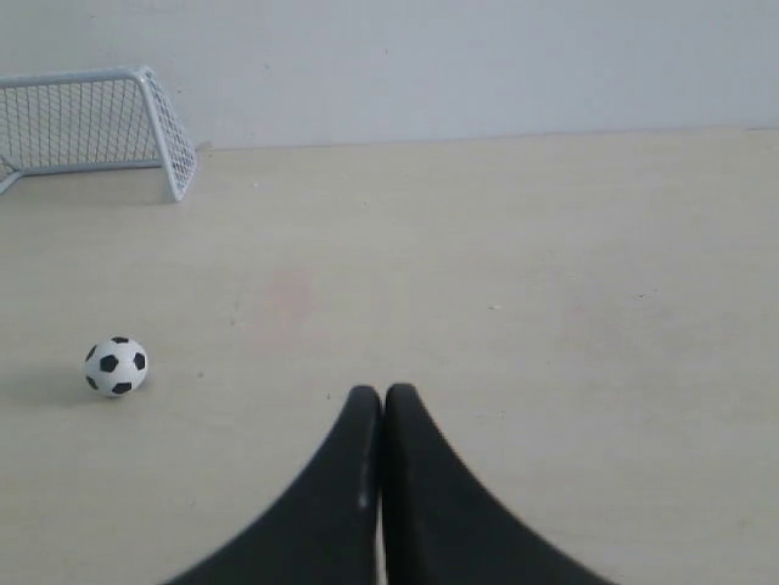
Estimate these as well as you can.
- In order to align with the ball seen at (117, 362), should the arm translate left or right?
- left
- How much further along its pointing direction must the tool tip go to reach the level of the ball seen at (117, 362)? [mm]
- 214 mm
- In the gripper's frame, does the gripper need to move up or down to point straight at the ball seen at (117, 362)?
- down
